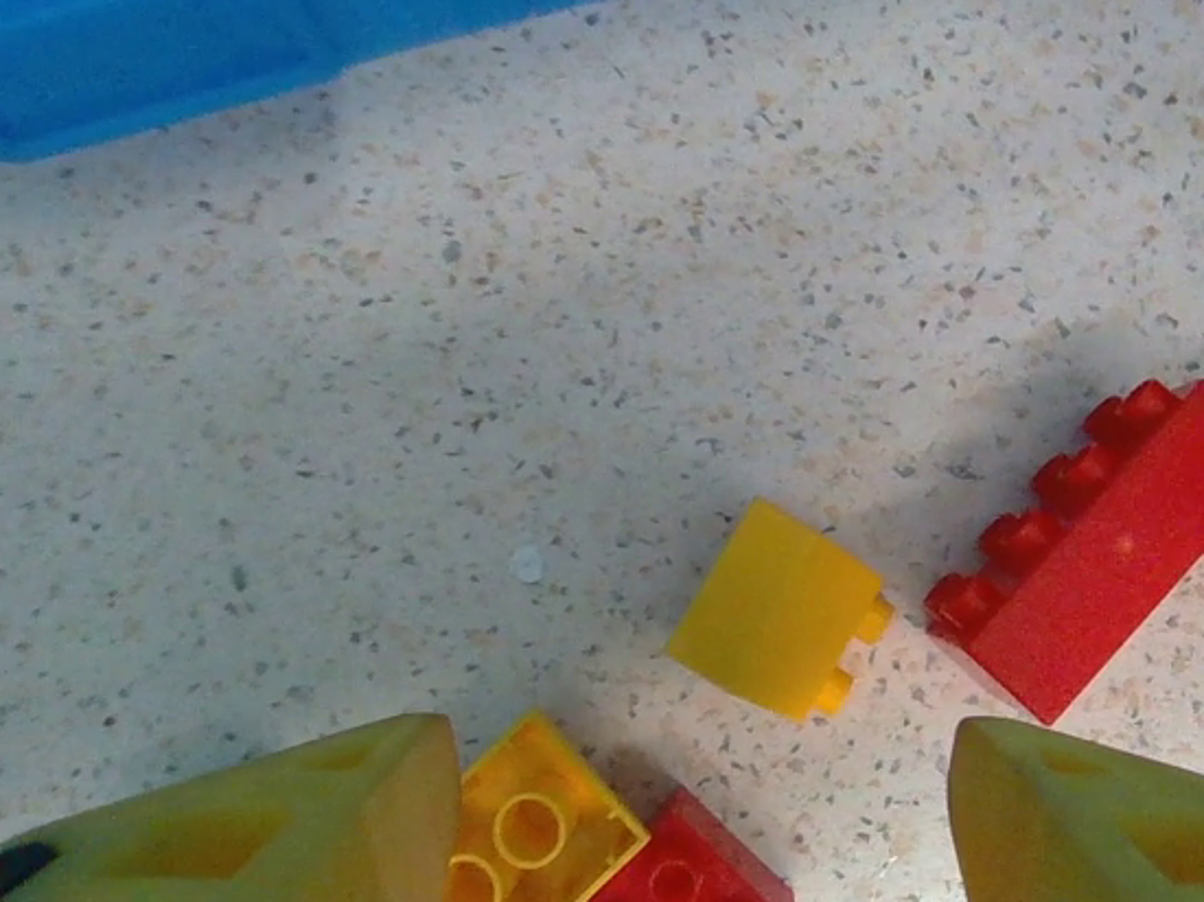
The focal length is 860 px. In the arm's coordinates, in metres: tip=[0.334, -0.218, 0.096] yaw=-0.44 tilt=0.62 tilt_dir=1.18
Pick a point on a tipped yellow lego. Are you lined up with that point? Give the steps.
Tipped yellow lego: pixel (776, 611)
Going straight down, the gripper lands at: (710, 698)
Offset right in the image ≈ 0.011 m
Offset up in the image ≈ 0.015 m
Image right, in the arm's axes = (cos(yaw), sin(yaw)) = (cos(-0.44), sin(-0.44)) = (0.905, -0.426)
Image up, in the arm's axes = (-sin(yaw), cos(yaw)) = (0.426, 0.905)
Move = offset right · image right + offset up · image up = 0.011 · (0.905, -0.426) + 0.015 · (0.426, 0.905) = (0.016, 0.009) m
Goal = tip + move = (0.334, -0.218) + (0.016, 0.009) = (0.350, -0.209) m
Distance to move = √(0.016² + 0.009²) = 0.018 m
Lined up (within 0.02 m)? 0.018 < 0.02, so yes
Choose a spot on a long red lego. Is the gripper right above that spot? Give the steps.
Long red lego: pixel (1102, 544)
Going straight down, the gripper lands at: (710, 698)
Offset right in the image ≈ 0.066 m
Offset up in the image ≈ 0.027 m
Image right, in the arm's axes = (cos(yaw), sin(yaw)) = (cos(-0.44), sin(-0.44)) = (0.905, -0.426)
Image up, in the arm's axes = (-sin(yaw), cos(yaw)) = (0.426, 0.905)
Move = offset right · image right + offset up · image up = 0.066 · (0.905, -0.426) + 0.027 · (0.426, 0.905) = (0.071, -0.004) m
Goal = tip + move = (0.334, -0.218) + (0.071, -0.004) = (0.405, -0.222) m
Distance to move = √(0.071² + (-0.004)²) = 0.071 m
Lined up (within 0.02 m)? 0.071 ≥ 0.02, so no
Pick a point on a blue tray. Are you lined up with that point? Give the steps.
Blue tray: pixel (182, 38)
Going straight down, the gripper lands at: (710, 698)
Offset right in the image ≈ -0.096 m
Offset up in the image ≈ 0.117 m
Image right, in the arm's axes = (cos(yaw), sin(yaw)) = (cos(-0.44), sin(-0.44)) = (0.905, -0.426)
Image up, in the arm's axes = (-sin(yaw), cos(yaw)) = (0.426, 0.905)
Move = offset right · image right + offset up · image up = -0.096 · (0.905, -0.426) + 0.117 · (0.426, 0.905) = (-0.037, 0.147) m
Goal = tip + move = (0.334, -0.218) + (-0.037, 0.147) = (0.297, -0.071) m
Distance to move = √((-0.037)² + 0.147²) = 0.152 m
Lined up (within 0.02 m)? 0.152 ≥ 0.02, so no
